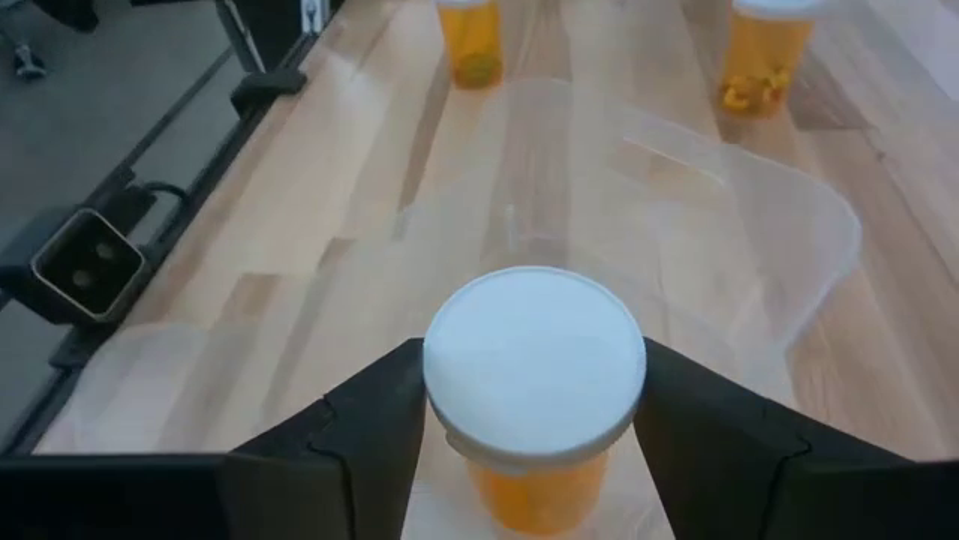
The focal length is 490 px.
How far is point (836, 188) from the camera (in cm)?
25.2
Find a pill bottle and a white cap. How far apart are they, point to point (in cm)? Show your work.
Pill bottle: at (535, 374), depth ≈ 9.0 cm
White cap: at (448, 393), depth ≈ 9.0 cm
Difference across the image ≈ 1.6 cm
Depth difference = 9.0 - 9.0 = 0.0 cm
Total distance = sqrt(difference across the image^2 + depth difference^2) = sqrt(1.6^2 + 0.0^2) = 1.6 cm
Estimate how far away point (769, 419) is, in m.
0.068
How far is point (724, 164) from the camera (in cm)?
27.5
